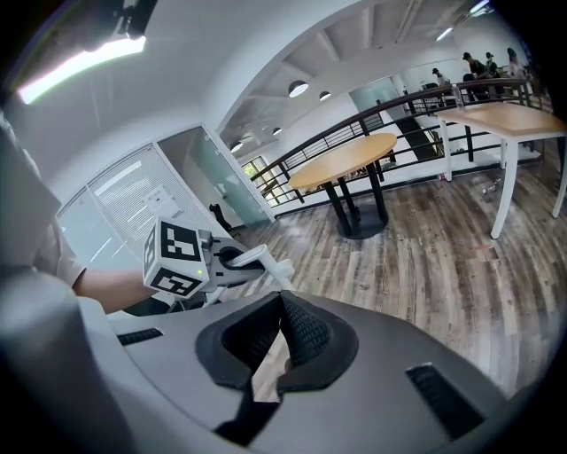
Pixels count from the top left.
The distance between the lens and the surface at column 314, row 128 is 5.87 meters.
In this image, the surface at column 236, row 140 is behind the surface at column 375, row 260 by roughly 3.57 meters.
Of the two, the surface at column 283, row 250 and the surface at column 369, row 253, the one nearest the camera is the surface at column 369, row 253.
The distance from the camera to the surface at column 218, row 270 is 0.19 meters.
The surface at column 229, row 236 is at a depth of 2.12 meters.
